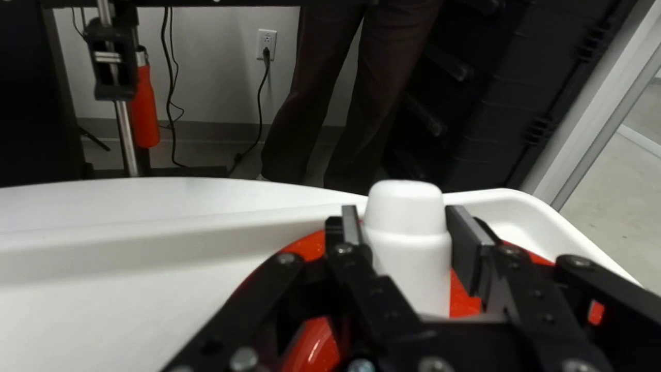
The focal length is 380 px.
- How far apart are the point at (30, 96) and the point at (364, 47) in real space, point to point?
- Estimated: 87 cm.
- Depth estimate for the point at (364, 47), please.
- It's about 105 cm away.
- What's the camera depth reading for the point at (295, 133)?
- The depth is 121 cm.
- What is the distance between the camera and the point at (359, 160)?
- It's 129 cm away.
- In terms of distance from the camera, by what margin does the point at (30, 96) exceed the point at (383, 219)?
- It's 16 cm deeper.
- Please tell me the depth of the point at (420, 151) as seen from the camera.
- The point at (420, 151) sits about 144 cm away.
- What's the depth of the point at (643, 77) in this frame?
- The camera is 124 cm from the point at (643, 77).
